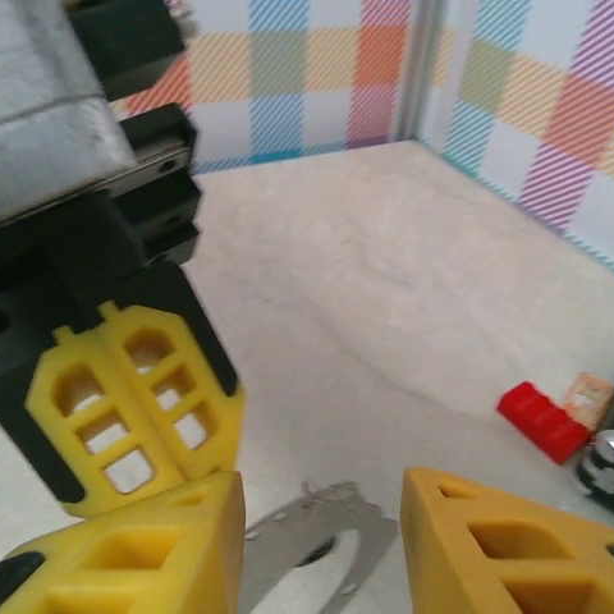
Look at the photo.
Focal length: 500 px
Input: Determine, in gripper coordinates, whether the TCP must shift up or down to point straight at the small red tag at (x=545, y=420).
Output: down
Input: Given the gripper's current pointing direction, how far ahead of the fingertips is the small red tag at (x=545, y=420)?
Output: 24.2 cm
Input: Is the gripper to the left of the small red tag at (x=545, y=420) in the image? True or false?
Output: true
